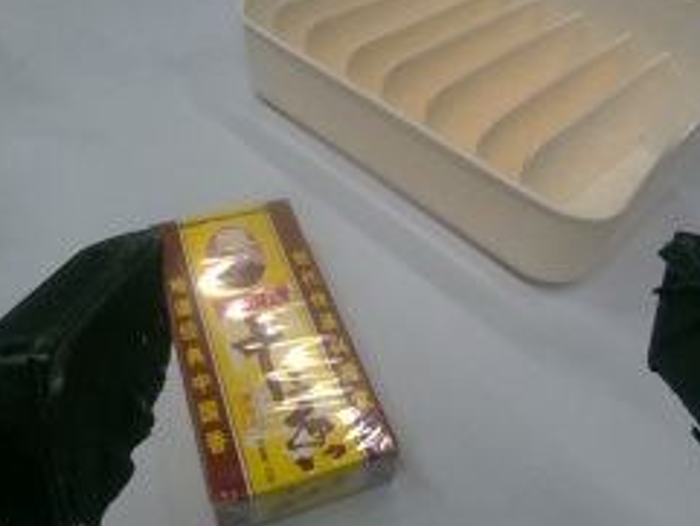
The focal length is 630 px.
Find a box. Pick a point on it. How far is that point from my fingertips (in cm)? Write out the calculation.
Where the fingertips would meet: pixel (397, 274), depth ≈ 11.2 cm
Box: pixel (294, 437), depth ≈ 19.3 cm
Forward = object depth - fingertip depth = 19.3 - 11.2 = 8.1 cm
Right of the fingertips ≈ -2.5 cm
Down from the fingertips ≈ 5.5 cm
Straight-line distance = √(forward² + right² + down²) = √(8.1² + (-2.5)² + 5.5²) = 10.1 cm
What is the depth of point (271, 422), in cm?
19.6
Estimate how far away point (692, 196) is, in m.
0.328
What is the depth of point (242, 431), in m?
0.194
